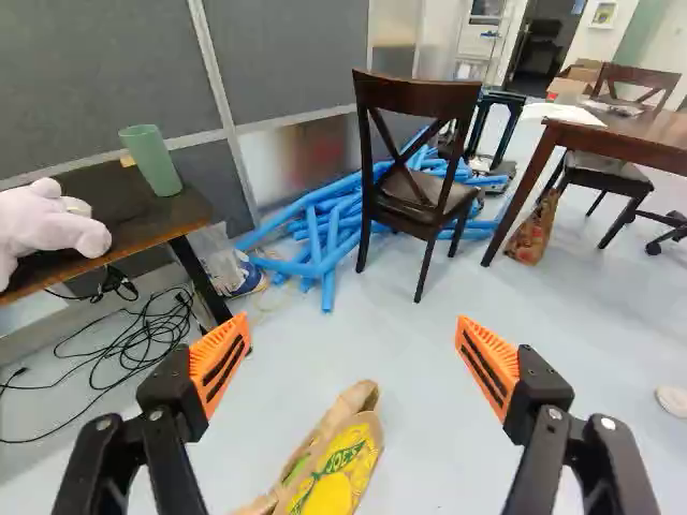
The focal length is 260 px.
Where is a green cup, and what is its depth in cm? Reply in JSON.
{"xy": [144, 142], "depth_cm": 63.0}
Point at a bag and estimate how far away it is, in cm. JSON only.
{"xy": [528, 241], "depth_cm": 145.8}
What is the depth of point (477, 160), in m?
2.401
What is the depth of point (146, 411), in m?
0.102
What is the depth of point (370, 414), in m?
0.665
